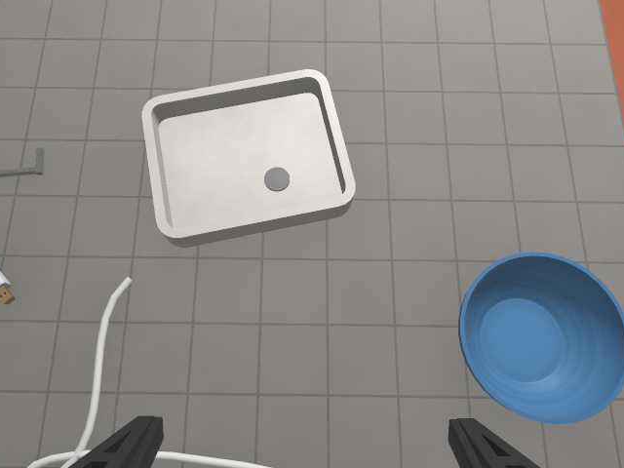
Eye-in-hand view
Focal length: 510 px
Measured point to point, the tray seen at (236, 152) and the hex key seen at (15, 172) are 182 millimetres apart.
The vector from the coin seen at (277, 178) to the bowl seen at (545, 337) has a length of 238 millimetres.
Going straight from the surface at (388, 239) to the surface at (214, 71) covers 214 millimetres.
